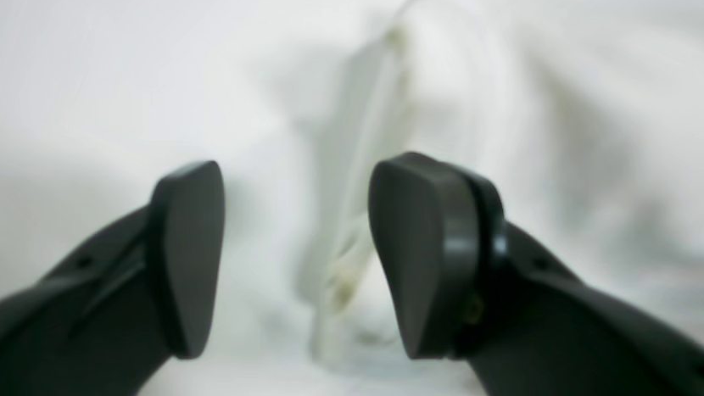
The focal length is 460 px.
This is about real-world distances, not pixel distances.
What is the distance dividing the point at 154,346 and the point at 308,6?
0.20 m

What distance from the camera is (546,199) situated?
0.21 meters

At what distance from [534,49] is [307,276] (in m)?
0.15

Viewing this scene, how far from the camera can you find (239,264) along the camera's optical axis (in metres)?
0.22

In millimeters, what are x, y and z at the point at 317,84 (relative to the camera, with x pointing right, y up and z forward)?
(-17, 56, 229)

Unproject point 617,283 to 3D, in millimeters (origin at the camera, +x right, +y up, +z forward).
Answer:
(113, -37, 204)

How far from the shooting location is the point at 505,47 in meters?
0.22

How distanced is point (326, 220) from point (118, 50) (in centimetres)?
14.7

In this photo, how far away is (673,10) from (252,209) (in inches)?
8.43

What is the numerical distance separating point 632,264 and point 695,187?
41 millimetres

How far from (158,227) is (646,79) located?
219mm

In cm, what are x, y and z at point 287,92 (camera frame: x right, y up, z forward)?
(-3.3, 5.2, 23.0)

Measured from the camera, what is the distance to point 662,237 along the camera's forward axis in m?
0.20

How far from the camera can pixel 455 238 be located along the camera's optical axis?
81mm

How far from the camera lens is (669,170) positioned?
0.21 meters

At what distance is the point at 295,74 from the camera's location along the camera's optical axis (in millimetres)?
231

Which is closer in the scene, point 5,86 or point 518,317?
point 518,317

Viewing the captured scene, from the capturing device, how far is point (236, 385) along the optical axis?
0.21 m

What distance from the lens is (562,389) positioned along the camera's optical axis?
7.0 centimetres

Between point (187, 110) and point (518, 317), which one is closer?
point (518, 317)
